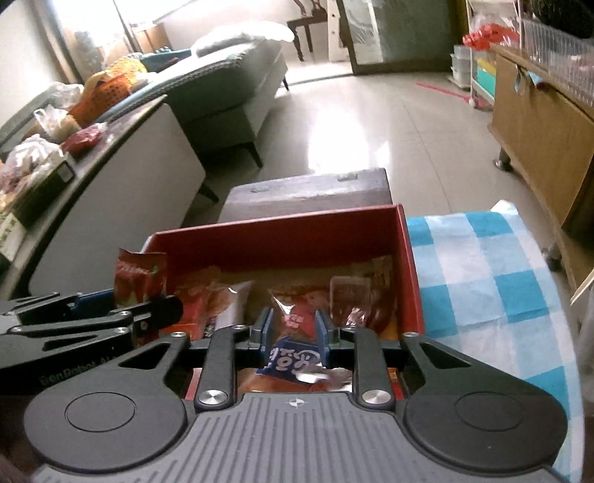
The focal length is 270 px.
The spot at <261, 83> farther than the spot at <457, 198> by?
Roughly 17.2 cm
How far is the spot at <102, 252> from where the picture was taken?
Roughly 44.3 cm
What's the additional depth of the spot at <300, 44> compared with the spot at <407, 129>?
Roughly 116.1 cm
